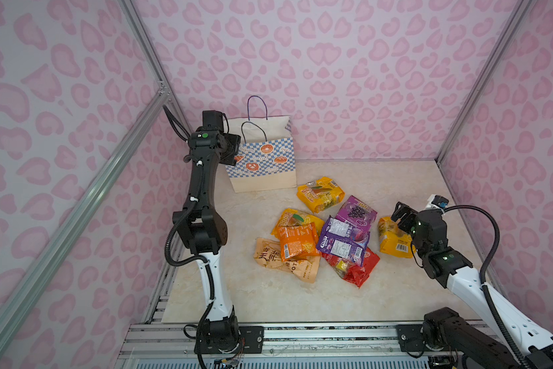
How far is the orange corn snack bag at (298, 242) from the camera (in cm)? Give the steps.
Actual span ≈ 11.5 cm
Edge pixels: (297, 225), (300, 258)
Span in the image = √((300 - 297)² + (258 - 225)²) = 33 px
Focal length ≈ 250 px
Depth = focal length · actual span / span in the image = 250 · 11.5 / 33 = 87.1 cm
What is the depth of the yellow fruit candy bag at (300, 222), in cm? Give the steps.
Actual span ≈ 18.3 cm
Edge pixels: (276, 222), (323, 222)
Span in the image = 323 - 276 = 47 px
Depth = focal length · actual span / span in the image = 250 · 18.3 / 47 = 97.3 cm
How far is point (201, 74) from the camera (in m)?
0.93
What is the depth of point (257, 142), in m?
0.91
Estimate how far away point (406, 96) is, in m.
1.01
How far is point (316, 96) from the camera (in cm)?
101.0
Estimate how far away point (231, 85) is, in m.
0.96
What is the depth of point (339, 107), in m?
1.05
